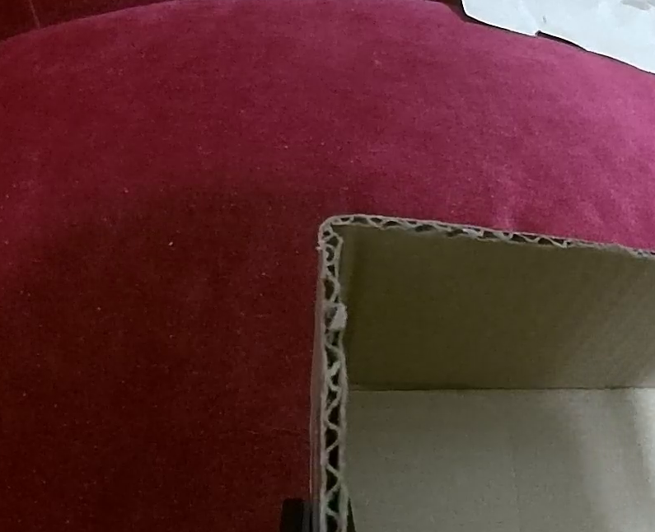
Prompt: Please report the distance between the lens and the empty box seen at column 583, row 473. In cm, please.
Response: approximately 13.1 cm

